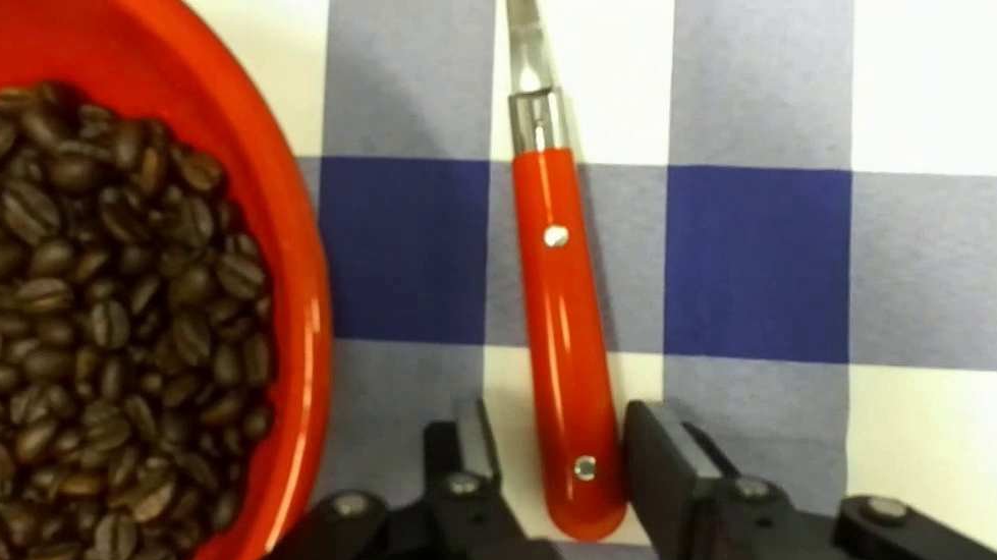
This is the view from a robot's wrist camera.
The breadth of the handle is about 1.6 centimetres.
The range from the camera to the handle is 15.9 centimetres.
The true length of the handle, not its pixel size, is 8.5 centimetres.
